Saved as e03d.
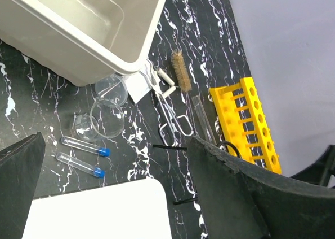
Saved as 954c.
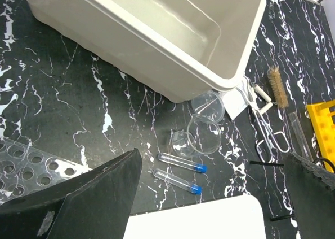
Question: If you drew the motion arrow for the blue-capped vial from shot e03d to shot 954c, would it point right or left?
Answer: right

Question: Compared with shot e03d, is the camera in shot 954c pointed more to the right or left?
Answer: left

